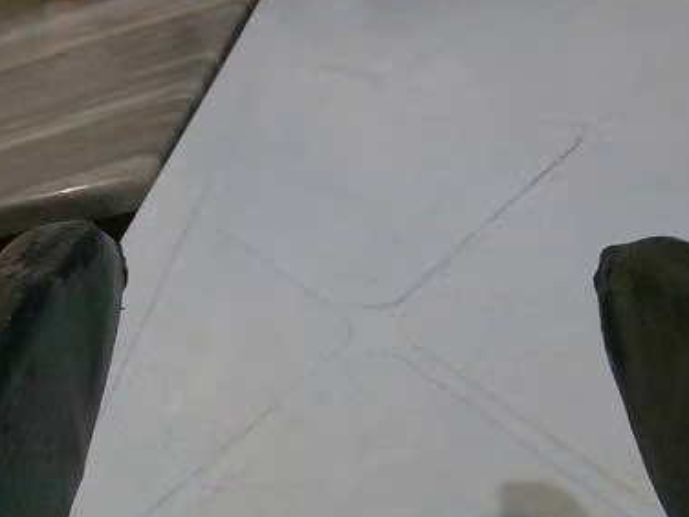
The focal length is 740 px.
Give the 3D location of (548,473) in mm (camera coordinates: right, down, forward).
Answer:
(38, 40, 143)

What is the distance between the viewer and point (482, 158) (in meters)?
0.248

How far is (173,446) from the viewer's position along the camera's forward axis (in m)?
0.172

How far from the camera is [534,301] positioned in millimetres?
183

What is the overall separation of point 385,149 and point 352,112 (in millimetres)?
44

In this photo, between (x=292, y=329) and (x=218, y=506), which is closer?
(x=218, y=506)

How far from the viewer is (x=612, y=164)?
22.6cm

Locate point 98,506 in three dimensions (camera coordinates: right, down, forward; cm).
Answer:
(-5.4, 5.4, 16.1)

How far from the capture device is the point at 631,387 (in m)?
0.098

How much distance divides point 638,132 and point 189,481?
17.0 cm

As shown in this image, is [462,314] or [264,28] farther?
[264,28]

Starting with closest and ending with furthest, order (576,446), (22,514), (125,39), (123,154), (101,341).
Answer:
(22,514) → (101,341) → (576,446) → (123,154) → (125,39)

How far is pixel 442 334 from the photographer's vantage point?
0.182 m

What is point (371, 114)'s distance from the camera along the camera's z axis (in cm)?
30.2

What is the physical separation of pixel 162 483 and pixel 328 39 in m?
0.291

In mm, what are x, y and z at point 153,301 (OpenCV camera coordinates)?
(-58, 13, 224)

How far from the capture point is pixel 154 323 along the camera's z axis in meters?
0.215

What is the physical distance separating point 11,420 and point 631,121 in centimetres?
22.3

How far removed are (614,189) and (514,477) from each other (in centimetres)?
10.3

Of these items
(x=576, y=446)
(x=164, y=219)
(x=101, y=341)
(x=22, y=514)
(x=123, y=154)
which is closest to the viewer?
(x=22, y=514)

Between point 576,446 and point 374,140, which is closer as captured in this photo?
point 576,446

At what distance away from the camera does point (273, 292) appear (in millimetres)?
214
